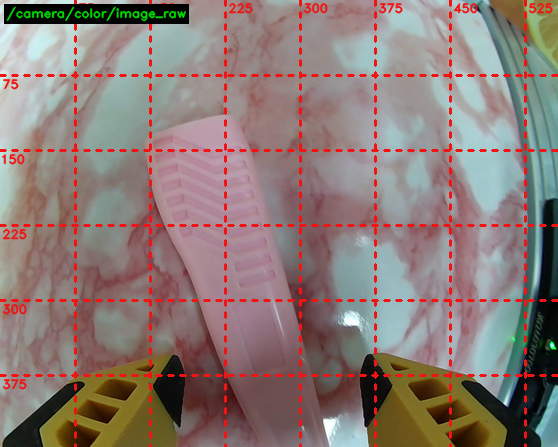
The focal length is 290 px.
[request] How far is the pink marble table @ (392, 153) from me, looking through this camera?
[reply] 4.5 inches
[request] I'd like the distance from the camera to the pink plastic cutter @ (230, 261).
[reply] 3.6 inches
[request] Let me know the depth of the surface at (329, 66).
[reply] 4.6 inches
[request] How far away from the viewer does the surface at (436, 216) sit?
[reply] 4.5 inches
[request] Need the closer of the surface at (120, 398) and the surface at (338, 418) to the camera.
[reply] the surface at (120, 398)
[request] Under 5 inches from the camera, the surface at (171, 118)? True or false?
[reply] true
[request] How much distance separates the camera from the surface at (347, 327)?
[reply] 4.1 inches
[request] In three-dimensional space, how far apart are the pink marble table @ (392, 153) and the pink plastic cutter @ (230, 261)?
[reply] 3.2 inches
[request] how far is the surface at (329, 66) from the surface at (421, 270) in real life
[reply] 3.9 inches
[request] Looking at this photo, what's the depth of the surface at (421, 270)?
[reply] 4.4 inches
